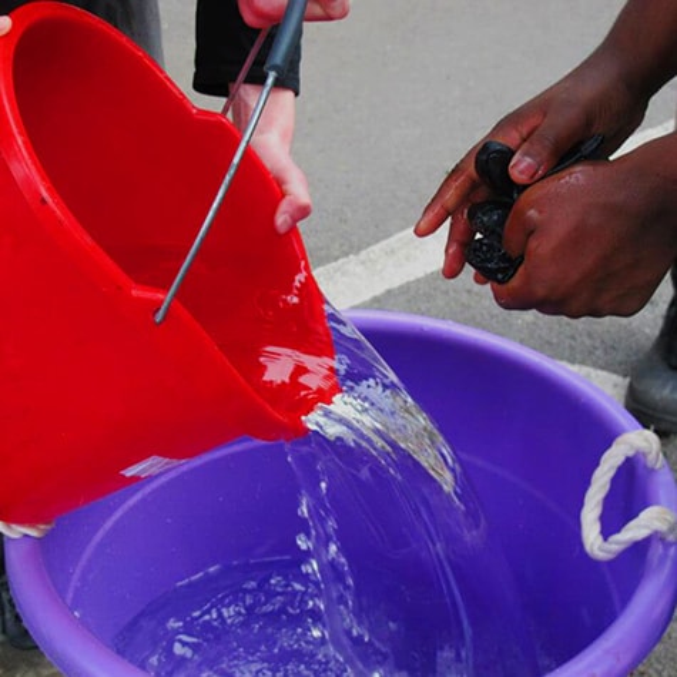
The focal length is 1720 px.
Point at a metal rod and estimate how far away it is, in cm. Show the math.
Pixel: (220, 197)
Opposite edges: (157, 322), (274, 71)
Size in the image = sqrt((274 - 157)^2 + (322 - 71)^2) = 277 px
Real size ≈ 16.0 cm
Distance from the camera = focal length * real size / size in the image = 1720 * 16.0 / 277 = 99.4 cm
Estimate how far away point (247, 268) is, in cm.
120.3
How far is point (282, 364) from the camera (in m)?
1.14
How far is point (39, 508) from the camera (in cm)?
107.9
